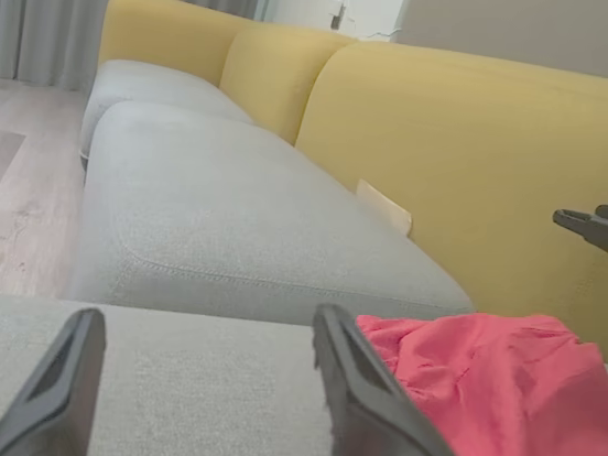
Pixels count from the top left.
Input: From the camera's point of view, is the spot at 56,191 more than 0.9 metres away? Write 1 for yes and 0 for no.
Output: 1
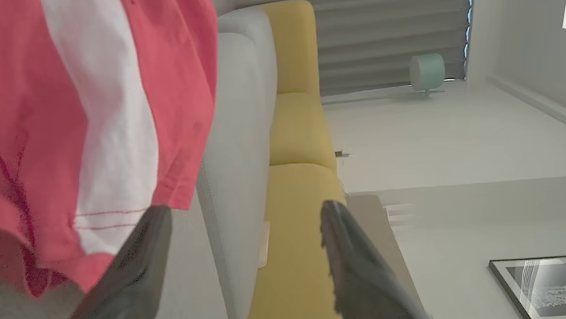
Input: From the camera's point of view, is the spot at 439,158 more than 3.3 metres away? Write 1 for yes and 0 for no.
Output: 0
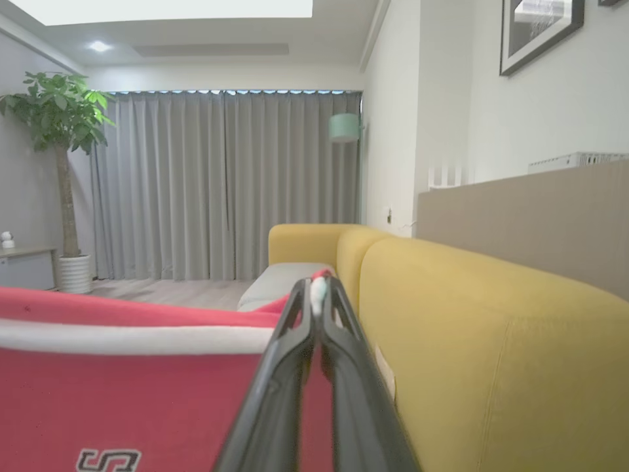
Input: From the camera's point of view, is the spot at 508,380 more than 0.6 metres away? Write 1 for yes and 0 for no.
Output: 0
